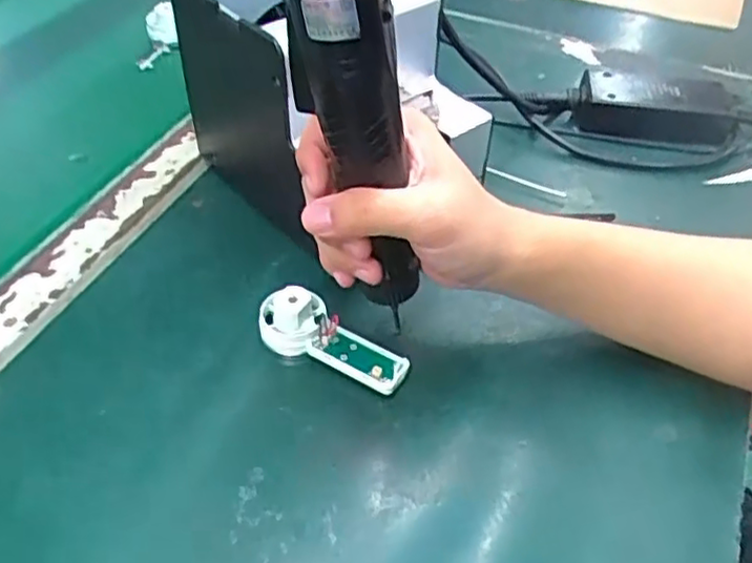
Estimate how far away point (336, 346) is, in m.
0.395
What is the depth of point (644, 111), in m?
0.573
